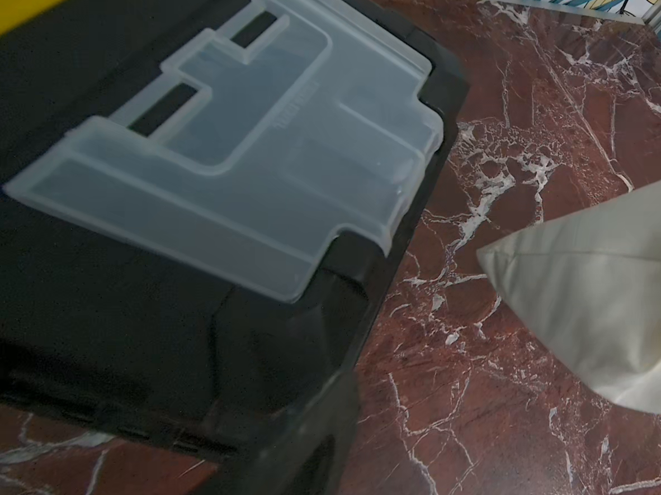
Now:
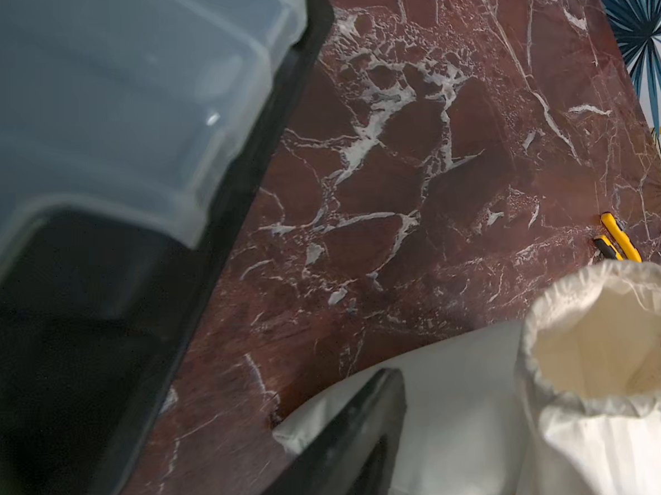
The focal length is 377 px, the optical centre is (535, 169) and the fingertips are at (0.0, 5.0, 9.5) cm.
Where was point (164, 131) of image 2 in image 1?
[380, 197]
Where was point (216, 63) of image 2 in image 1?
[402, 164]
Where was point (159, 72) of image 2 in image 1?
[380, 169]
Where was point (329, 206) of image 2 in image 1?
[449, 267]
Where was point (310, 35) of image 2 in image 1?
[444, 145]
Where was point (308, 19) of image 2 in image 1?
[444, 137]
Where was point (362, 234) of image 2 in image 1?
[472, 291]
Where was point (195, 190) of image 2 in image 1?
[390, 226]
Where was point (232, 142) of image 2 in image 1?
[405, 203]
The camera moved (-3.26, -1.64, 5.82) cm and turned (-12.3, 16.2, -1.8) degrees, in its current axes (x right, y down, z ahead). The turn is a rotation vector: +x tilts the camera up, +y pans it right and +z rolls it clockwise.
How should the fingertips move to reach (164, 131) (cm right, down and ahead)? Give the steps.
Same point in image 1: (380, 197)
Lens distortion: small
Without the rotation = (380, 197) rotated by (12.3, -16.2, 1.8) degrees = (232, 105)
Parallax in x = 232 - 164 = 68 px
Pixels from centre = 232 - 535 = -303 px
Depth = (focal length × move right - pixels from centre × move ahead) / parallax = (377 × (-3.26) - (-303) × 5.82) / 68 = (-1229.02 - (-1763.46)) / 68 = 534.44 / 68 = 7.9 cm
Right of the camera = (x - centre x) × depth / focal length = (164 - 535) × 7.9 / 377 = -7.8 cm
Down from the camera = (y - centre y) × depth / focal length = (131 - 169) × 7.9 / 377 = -0.8 cm
Offset = (right, down, depth) - fingertips = (-7.8, -0.8, 7.9) - (0.0, 5.0, 9.5) = (-7.8, -5.8, -1.6) cm
Would closing now pinch that exact spot? no
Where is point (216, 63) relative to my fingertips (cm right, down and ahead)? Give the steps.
Same point in image 1: (402, 164)
Lens distortion: small
Without the rotation = (402, 164) rotated by (12.3, -16.2, 1.8) degrees = (259, 66)
Parallax in x = 259 - 216 = 43 px
Pixels from centre = 259 - 535 = -276 px
Depth = (focal length × move right - pixels from centre × move ahead) / parallax = (377 × (-3.26) - (-276) × 5.82) / 43 = (-1229.02 - (-1606.32)) / 43 = 377.3 / 43 = 8.8 cm
Right of the camera ≈ -7.5 cm
Down from the camera ≈ -2.3 cm
Offset = (right, down, depth) - fingertips = (-7.5, -2.3, 8.8) - (0.0, 5.0, 9.5) = (-7.5, -7.3, -0.7) cm
Would closing now pinch that exact spot? no
